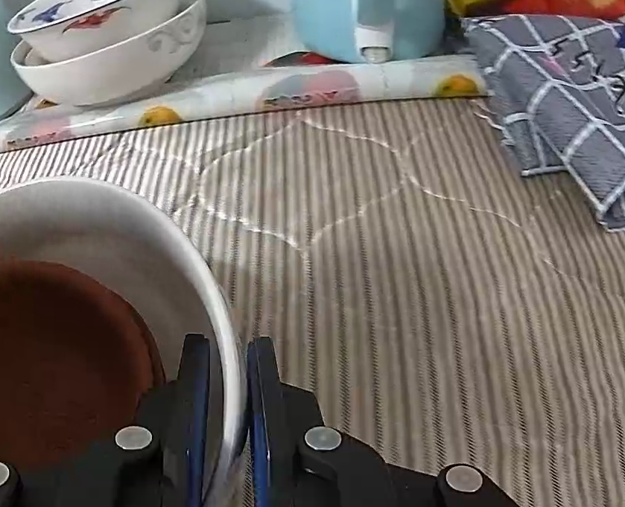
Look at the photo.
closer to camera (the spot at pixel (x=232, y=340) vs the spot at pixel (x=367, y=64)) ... the spot at pixel (x=232, y=340)
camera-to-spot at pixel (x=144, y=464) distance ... 7.0 centimeters
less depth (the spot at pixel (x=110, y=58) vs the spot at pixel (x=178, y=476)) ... the spot at pixel (x=178, y=476)
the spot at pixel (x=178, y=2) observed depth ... 36.1 centimeters
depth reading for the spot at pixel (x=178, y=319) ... 11.9 centimeters
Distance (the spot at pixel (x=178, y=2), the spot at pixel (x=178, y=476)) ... 40.8 centimeters
